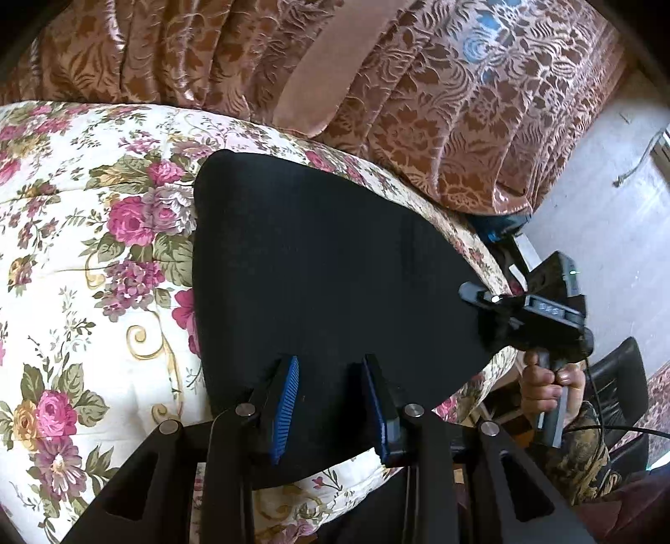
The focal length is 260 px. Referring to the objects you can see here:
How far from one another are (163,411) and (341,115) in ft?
2.064

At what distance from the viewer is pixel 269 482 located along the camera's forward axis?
9.4 centimetres

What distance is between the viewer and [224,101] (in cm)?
37.7

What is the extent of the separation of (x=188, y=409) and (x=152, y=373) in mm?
32

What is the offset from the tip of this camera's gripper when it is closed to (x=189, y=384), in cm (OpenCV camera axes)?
(-9.0, 2.6, 1.1)

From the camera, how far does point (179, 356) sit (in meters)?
0.148

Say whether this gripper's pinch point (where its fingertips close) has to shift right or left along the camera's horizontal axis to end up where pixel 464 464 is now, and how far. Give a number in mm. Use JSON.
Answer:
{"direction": "right", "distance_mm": 46}

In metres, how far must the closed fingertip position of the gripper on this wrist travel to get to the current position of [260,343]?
0.038

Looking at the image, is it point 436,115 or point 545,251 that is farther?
point 545,251

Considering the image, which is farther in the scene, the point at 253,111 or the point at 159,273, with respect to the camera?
the point at 253,111

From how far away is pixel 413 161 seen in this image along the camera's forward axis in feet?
2.055

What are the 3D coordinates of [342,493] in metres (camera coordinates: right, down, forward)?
(0.009, 0.151, 0.149)

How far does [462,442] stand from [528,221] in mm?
1372

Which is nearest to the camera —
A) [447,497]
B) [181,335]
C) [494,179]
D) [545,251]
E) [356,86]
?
[447,497]

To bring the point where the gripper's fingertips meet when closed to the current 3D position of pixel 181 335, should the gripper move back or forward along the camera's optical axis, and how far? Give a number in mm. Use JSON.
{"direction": "forward", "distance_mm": 26}

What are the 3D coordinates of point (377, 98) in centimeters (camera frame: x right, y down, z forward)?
(10.9, -43.8, 45.5)

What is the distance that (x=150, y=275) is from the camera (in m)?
0.167

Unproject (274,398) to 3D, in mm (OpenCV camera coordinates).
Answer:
(-20, 38, 85)

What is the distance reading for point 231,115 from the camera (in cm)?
40.8

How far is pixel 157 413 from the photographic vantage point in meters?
0.118

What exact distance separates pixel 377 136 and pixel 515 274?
72.7 cm

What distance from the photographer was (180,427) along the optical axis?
0.067 metres

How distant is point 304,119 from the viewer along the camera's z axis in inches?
17.77

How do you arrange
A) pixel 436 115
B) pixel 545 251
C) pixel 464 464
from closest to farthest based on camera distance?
pixel 464 464 → pixel 436 115 → pixel 545 251

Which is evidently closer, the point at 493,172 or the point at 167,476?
the point at 167,476

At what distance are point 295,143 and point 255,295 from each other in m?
0.414

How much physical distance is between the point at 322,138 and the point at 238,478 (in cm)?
67.6
